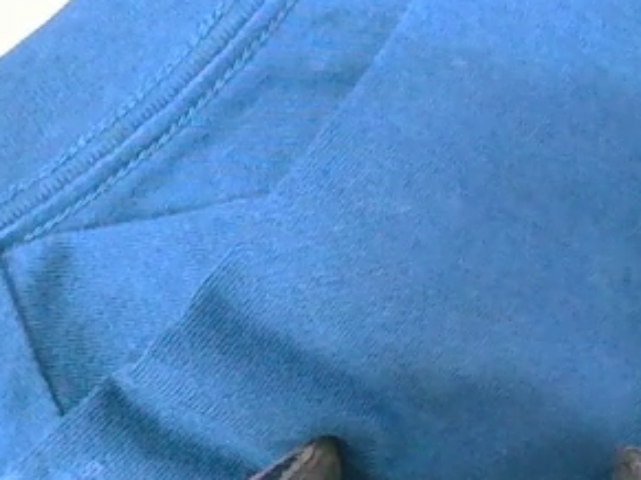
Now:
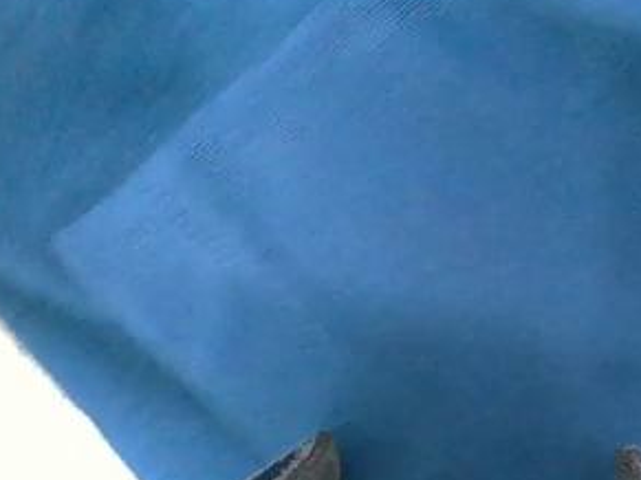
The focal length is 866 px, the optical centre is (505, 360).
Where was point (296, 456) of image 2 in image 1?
on the gripper
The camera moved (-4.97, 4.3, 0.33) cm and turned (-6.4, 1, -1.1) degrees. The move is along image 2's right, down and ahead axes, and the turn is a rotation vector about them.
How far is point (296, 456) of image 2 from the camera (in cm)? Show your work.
Same point in image 1: it moves with the camera, so can't triangulate
Estimated depth ≈ 13.5 cm
